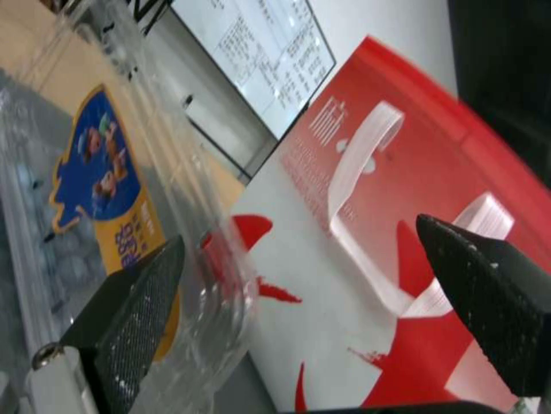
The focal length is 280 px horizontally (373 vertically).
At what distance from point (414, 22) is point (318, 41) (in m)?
1.148

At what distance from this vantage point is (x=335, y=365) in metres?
0.275

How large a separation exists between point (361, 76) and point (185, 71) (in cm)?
248.3

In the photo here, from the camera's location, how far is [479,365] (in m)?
0.234

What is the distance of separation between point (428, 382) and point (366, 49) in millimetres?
260

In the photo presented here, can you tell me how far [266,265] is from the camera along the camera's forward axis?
32.0cm

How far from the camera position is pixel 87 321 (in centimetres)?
7.2

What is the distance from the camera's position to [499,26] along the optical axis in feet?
9.546

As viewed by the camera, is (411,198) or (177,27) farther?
(177,27)

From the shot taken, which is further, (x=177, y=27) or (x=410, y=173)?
(x=177, y=27)

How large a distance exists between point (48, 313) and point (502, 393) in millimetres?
341

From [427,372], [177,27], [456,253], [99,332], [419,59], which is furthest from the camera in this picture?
[419,59]

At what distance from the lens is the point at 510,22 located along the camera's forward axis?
9.315 feet

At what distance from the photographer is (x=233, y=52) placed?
241.0 centimetres

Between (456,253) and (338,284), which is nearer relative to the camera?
(456,253)

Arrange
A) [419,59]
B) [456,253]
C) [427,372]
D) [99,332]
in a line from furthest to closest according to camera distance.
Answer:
[419,59] > [427,372] > [456,253] > [99,332]

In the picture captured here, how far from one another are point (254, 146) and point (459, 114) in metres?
2.897

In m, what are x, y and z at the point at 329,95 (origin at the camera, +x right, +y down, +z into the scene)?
(0.064, -0.099, 0.328)

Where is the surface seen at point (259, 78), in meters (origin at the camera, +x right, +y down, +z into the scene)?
(-0.143, -0.910, 2.613)

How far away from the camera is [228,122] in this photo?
2852mm

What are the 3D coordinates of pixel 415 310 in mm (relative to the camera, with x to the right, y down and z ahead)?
(105, 57, 208)

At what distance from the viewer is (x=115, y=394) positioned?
0.229ft

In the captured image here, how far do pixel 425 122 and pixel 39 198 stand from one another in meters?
0.343
